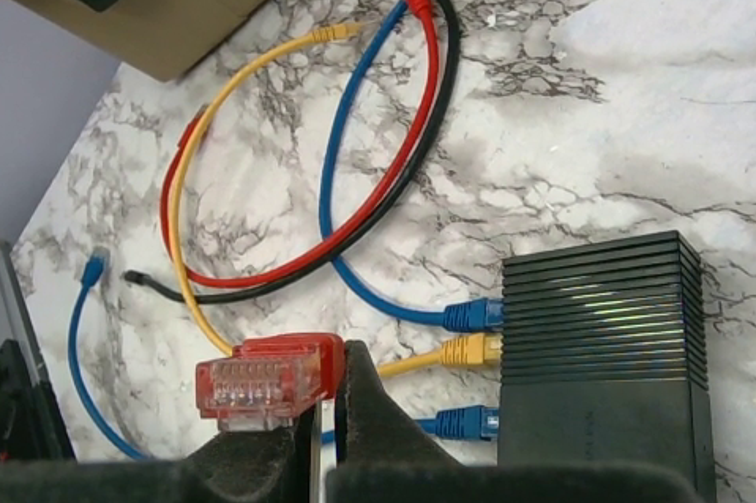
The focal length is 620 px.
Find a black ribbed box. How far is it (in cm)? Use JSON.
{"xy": [605, 379], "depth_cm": 20.5}
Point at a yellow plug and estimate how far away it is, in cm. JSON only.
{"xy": [479, 349], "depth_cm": 25.1}
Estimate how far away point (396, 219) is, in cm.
32.8
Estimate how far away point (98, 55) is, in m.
0.693
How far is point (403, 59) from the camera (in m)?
0.368
